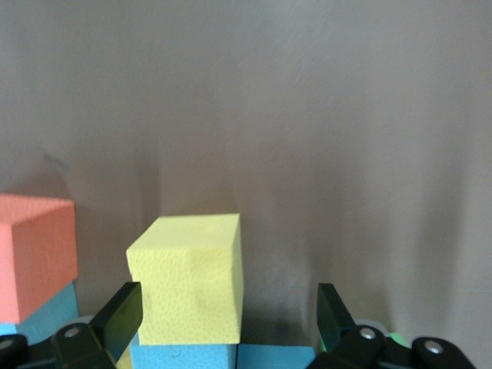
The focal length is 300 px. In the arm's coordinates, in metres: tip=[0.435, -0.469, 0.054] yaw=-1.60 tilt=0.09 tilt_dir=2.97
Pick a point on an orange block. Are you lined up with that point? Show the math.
Orange block: at (34, 265)
Going straight down, the gripper lands at: (229, 300)
Gap right in the picture ≈ -0.124 m
Gap up in the picture ≈ 0.012 m
Picture right, in the arm's axes = (cos(yaw), sin(yaw)) = (cos(-1.60), sin(-1.60)) = (-0.029, -1.000)
Picture up, in the arm's axes = (-sin(yaw), cos(yaw)) = (1.000, -0.029)
Move = gap right × picture right + gap up × picture up = -0.124 × (-0.029, -1.000) + 0.012 × (1.000, -0.029) = (0.016, 0.124) m
Target = tip + move = (0.435, -0.469) + (0.016, 0.124) = (0.451, -0.345) m
Length of the move = √(0.016² + 0.124²) = 0.125 m
Lined up (within 0.02 m)? 0.125 ≥ 0.02, so no
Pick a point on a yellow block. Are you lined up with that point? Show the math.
Yellow block: at (187, 277)
Going straight down, the gripper lands at: (229, 300)
Gap right in the picture ≈ -0.022 m
Gap up in the picture ≈ 0.015 m
Picture right, in the arm's axes = (cos(yaw), sin(yaw)) = (cos(-1.60), sin(-1.60)) = (-0.029, -1.000)
Picture up, in the arm's axes = (-sin(yaw), cos(yaw)) = (1.000, -0.029)
Move = gap right × picture right + gap up × picture up = -0.022 × (-0.029, -1.000) + 0.015 × (1.000, -0.029) = (0.016, 0.022) m
Target = tip + move = (0.435, -0.469) + (0.016, 0.022) = (0.451, -0.447) m
Length of the move = √(0.016² + 0.022²) = 0.027 m
Lined up (within 0.02 m)? 0.027 ≥ 0.02, so no
